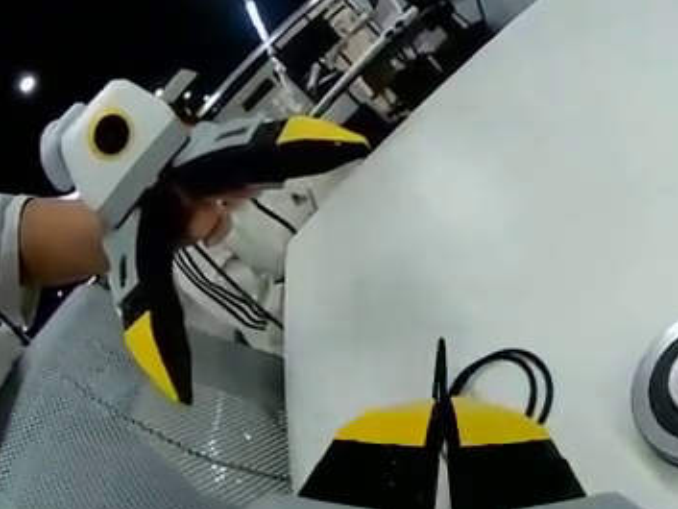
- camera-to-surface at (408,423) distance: 92 millimeters
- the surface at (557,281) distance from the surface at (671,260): 52 millimeters
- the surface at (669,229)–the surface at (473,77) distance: 428 millimeters
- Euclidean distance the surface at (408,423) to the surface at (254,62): 5309 millimeters
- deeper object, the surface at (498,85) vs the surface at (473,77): the surface at (473,77)
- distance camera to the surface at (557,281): 154 millimeters
